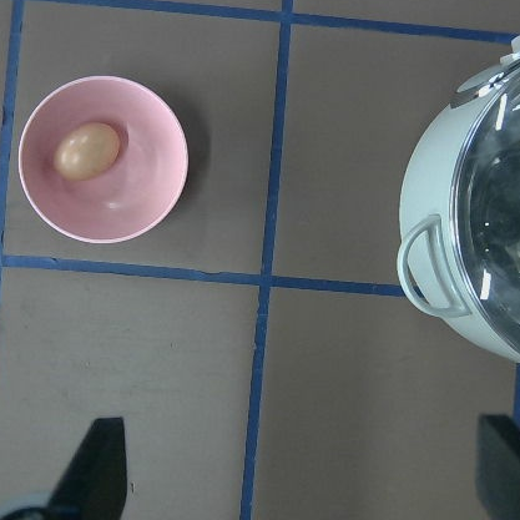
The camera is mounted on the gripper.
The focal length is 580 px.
1. How far away does the small pink bowl at column 112, row 207 sit from the point where this was shot? Use mm. Answer in a sentence.
The distance between the lens and the small pink bowl at column 112, row 207 is 507mm.
2. Measure the width of the small pink bowl at column 112, row 207 from the image. Use mm. Answer in a sentence.
The estimated width of the small pink bowl at column 112, row 207 is 135mm.
3. Width across the egg at column 87, row 151, please. Use mm. Answer in a sentence.
The physical width of the egg at column 87, row 151 comes out to 59mm.
